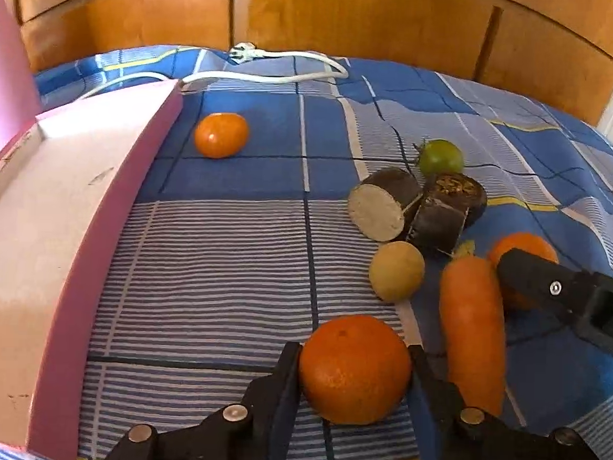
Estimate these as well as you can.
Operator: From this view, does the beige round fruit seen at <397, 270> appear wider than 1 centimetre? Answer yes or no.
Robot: Yes.
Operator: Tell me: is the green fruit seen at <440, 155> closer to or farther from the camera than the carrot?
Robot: Farther.
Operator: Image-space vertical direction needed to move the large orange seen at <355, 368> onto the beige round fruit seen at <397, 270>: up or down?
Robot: Up.
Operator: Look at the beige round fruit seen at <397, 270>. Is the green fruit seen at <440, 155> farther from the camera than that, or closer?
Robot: Farther.
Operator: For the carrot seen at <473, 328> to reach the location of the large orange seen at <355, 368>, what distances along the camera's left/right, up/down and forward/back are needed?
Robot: Left: 4.7 centimetres, then down: 0.6 centimetres, then back: 2.6 centimetres.
